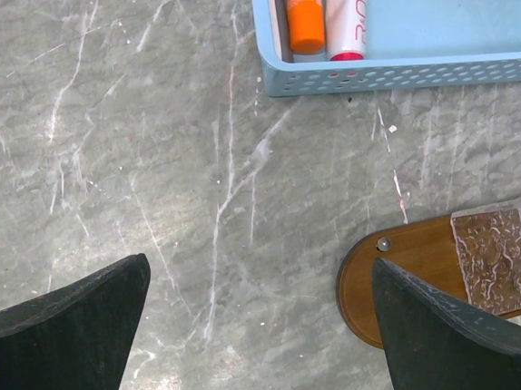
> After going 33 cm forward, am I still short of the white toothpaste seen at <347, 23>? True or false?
False
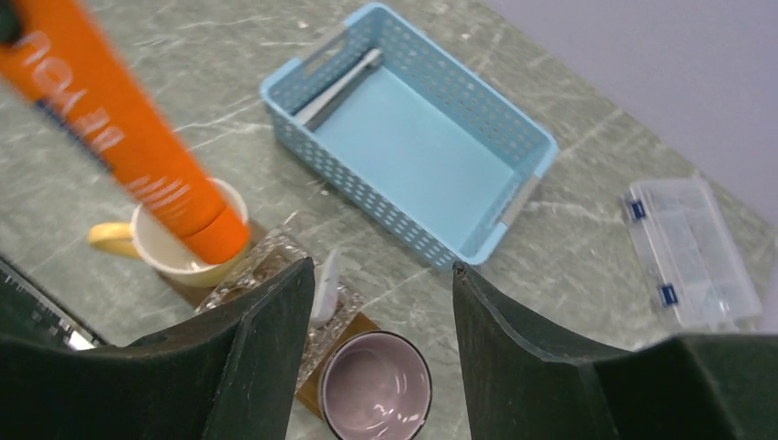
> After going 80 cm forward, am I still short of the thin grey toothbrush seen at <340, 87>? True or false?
False
